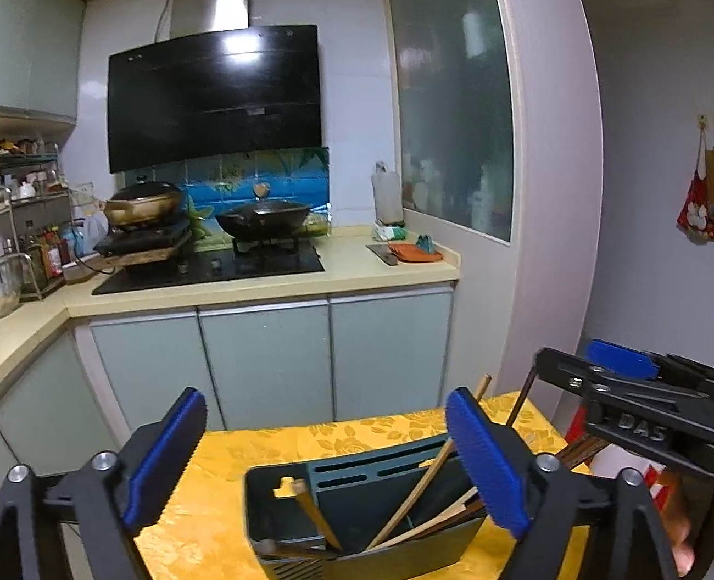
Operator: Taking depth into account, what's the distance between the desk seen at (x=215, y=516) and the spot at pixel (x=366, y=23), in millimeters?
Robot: 1692 millimeters.
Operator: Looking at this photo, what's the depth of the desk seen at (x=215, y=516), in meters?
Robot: 0.334 meters.
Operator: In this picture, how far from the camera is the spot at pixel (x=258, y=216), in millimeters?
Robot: 923 millimeters.
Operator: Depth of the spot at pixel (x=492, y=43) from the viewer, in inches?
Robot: 24.2 inches.
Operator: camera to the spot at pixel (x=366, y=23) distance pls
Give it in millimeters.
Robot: 1151 millimeters.
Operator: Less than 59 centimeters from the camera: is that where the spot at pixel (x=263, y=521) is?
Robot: Yes.
